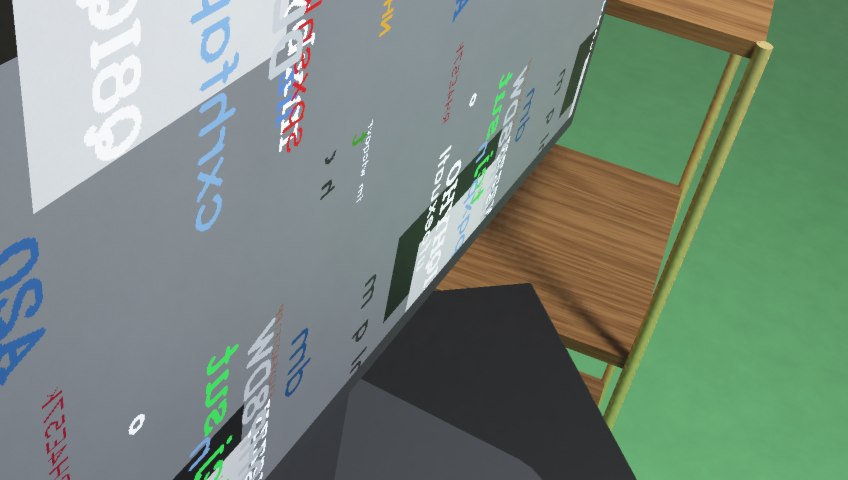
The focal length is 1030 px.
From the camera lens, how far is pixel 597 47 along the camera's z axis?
279.5 cm

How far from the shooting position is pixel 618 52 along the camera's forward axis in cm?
279.3

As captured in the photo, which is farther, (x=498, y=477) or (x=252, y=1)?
(x=498, y=477)

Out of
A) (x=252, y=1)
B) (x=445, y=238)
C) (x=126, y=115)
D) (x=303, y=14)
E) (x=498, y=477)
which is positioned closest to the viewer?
(x=126, y=115)

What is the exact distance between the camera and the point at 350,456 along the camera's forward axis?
1.682 feet

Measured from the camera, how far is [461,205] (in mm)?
435

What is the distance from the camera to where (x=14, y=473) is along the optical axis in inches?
8.09

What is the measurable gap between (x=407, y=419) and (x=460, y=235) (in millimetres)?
129

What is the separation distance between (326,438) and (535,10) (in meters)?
0.197

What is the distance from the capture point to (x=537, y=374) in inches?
23.32

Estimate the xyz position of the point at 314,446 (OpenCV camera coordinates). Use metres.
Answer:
(-0.045, 0.085, 0.422)

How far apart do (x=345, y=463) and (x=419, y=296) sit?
119mm

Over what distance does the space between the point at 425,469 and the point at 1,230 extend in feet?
1.212

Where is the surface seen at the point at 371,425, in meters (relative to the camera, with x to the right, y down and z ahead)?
(-0.027, 0.096, 0.530)

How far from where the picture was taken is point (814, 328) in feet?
6.620

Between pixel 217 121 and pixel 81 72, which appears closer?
pixel 81 72

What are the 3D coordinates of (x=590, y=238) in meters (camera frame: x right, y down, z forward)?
(0.169, -0.002, 1.040)

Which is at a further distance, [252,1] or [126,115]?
[252,1]

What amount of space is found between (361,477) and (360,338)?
0.146 metres

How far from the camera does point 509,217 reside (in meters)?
1.045

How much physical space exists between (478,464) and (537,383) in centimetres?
8.1

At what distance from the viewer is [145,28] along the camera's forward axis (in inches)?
7.23

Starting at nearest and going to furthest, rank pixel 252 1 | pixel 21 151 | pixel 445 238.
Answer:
1. pixel 21 151
2. pixel 252 1
3. pixel 445 238
